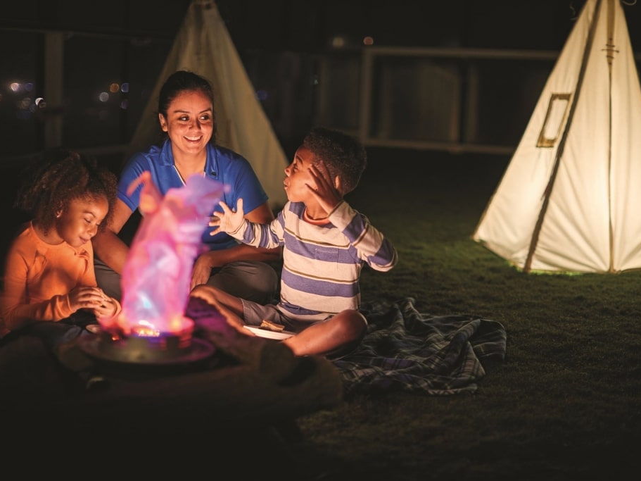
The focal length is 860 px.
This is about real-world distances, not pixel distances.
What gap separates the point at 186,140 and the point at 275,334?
4.39 feet

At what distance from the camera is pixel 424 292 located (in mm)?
6412

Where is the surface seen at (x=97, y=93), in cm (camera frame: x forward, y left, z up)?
(3352, 870, 574)

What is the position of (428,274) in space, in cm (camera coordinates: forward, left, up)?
(707, -89, -28)

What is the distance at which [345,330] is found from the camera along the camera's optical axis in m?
4.11

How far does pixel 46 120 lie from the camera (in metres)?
10.7

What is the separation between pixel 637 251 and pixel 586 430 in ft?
12.5

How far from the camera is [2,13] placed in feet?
31.9

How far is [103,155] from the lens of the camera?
12.6m

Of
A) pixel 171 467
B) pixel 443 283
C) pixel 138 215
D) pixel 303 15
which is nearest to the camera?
pixel 171 467

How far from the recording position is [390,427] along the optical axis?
12.1ft

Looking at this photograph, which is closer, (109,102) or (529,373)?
(529,373)

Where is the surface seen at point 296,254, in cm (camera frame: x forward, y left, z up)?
(438, 12, -7)

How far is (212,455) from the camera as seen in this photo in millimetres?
3103

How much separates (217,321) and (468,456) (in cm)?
121

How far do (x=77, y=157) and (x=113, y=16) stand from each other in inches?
365

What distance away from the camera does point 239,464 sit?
314 cm

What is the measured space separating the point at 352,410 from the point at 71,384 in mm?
1302

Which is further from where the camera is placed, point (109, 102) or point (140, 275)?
point (109, 102)

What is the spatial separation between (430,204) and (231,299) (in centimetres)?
693

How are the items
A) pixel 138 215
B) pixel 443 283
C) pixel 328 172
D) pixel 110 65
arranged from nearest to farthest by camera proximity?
pixel 328 172 → pixel 443 283 → pixel 138 215 → pixel 110 65

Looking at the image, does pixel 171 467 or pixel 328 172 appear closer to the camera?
pixel 171 467

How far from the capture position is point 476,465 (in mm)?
3347
